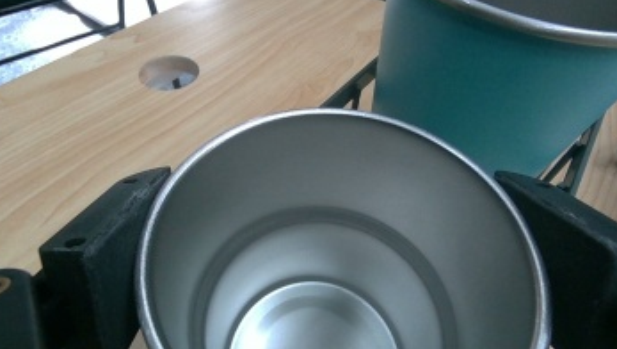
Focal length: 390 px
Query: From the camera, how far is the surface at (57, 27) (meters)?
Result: 1.401
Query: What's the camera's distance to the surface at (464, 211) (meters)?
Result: 0.089
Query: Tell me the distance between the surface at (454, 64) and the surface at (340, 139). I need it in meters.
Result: 0.036
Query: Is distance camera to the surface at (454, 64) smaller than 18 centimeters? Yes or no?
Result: yes
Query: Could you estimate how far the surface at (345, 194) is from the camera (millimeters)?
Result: 103
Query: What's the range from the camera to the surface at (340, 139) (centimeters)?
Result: 9.5
